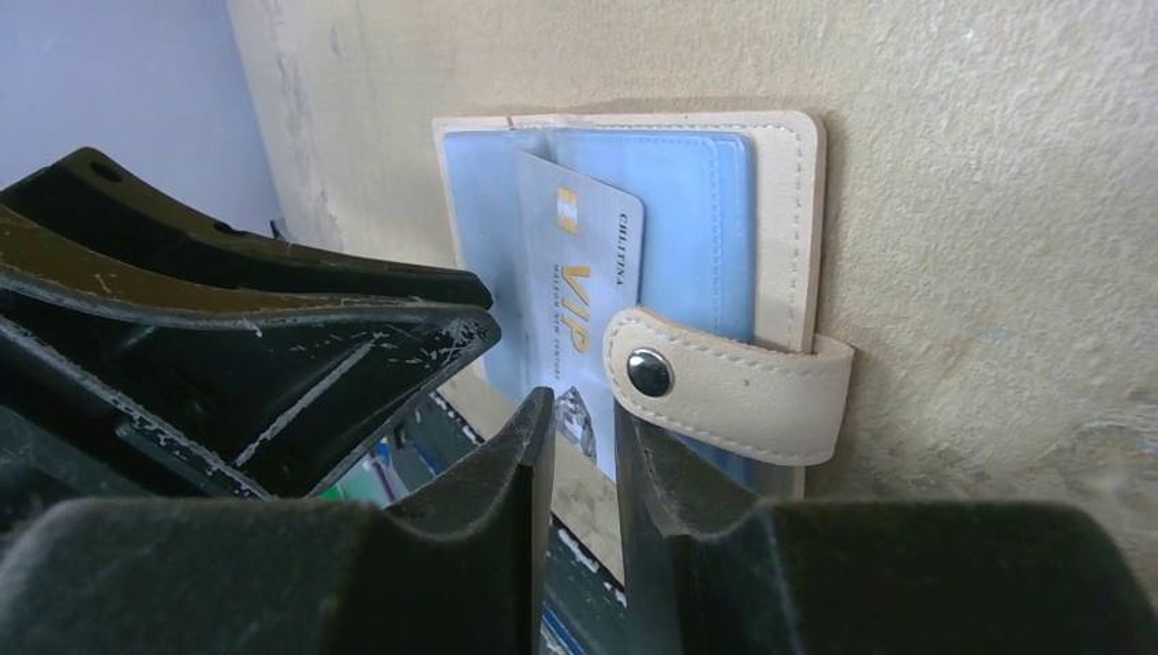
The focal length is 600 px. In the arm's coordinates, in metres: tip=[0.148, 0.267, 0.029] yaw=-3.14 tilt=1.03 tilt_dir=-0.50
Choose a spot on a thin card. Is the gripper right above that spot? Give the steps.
Thin card: at (581, 214)
Going straight down, the gripper lands at: (648, 373)
Error right in the picture ≈ -0.023 m
Error up in the picture ≈ 0.040 m
Picture right, in the arm's axes = (cos(yaw), sin(yaw)) = (cos(-3.14), sin(-3.14)) = (-1.000, -0.002)
Picture up, in the arm's axes = (-sin(yaw), cos(yaw)) = (0.002, -1.000)
Move = error right × picture right + error up × picture up = -0.023 × (-1.000, -0.002) + 0.040 × (0.002, -1.000) = (0.023, -0.040) m
Goal = tip + move = (0.148, 0.267) + (0.023, -0.040) = (0.171, 0.227) m
Distance to move = √(0.023² + (-0.040)²) = 0.046 m
Lined up (within 0.02 m)? 0.046 ≥ 0.02, so no
